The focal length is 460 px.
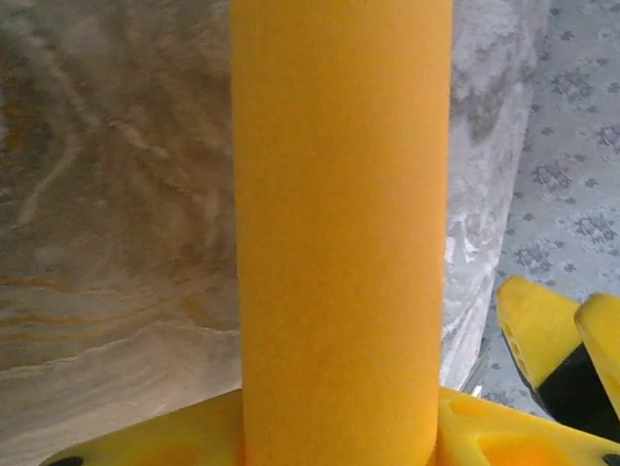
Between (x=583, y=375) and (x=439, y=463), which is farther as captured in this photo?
(x=583, y=375)

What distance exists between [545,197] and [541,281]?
11.6 cm

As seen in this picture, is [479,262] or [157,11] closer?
[157,11]

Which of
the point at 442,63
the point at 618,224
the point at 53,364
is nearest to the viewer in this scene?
the point at 442,63

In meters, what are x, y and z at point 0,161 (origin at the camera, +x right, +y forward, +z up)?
(-0.056, 0.085, 0.013)

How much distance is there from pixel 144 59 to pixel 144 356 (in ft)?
0.245

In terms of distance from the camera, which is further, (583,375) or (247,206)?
(583,375)

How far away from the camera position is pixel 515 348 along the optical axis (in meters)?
0.260

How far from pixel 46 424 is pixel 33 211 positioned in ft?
0.162

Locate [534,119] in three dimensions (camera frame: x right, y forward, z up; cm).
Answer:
(29.2, 57.6, 14.7)

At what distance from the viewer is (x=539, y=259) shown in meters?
0.606

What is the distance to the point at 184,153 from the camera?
119mm

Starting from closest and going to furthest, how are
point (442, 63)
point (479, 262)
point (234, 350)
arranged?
point (442, 63) < point (234, 350) < point (479, 262)

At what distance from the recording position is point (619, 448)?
6.3 centimetres

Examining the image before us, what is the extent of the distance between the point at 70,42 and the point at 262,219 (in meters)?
0.061

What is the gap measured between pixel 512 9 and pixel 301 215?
37.7cm

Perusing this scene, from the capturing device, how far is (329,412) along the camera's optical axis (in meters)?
0.061

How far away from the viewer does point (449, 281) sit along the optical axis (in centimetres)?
37.1

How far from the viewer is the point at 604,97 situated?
1.729ft

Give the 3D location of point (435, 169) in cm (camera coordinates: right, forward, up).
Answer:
(1.7, 6.2, 0.9)

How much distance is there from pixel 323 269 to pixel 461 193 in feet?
1.022

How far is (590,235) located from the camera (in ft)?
1.852

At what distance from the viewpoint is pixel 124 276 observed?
0.369 feet
